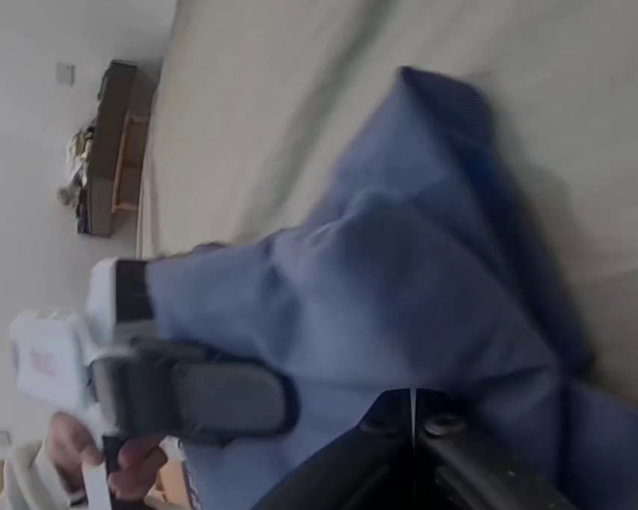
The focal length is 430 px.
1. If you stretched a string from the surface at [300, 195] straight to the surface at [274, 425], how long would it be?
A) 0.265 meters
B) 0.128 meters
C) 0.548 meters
B) 0.128 meters
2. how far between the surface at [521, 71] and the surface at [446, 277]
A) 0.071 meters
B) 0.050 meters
A) 0.071 meters
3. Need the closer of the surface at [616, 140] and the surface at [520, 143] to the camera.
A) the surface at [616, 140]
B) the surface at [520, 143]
A) the surface at [616, 140]
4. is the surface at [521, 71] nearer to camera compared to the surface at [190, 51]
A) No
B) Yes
B) Yes
